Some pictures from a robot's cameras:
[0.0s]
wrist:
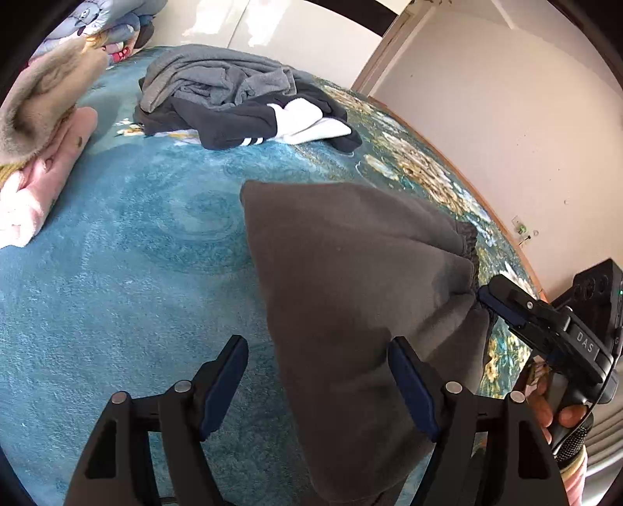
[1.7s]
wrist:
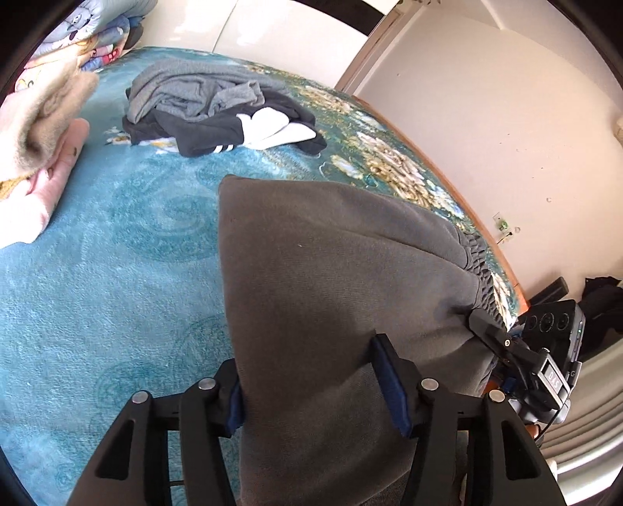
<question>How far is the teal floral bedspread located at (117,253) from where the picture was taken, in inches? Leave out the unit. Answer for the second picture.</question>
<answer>6.8</answer>
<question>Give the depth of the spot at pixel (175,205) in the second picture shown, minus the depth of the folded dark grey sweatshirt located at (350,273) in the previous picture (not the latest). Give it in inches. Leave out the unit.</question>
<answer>4.1</answer>
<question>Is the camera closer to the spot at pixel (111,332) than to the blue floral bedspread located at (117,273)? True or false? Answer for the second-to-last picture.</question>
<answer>True</answer>
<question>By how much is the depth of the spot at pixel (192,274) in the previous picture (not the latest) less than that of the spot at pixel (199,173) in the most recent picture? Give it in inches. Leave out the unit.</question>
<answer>4.7</answer>
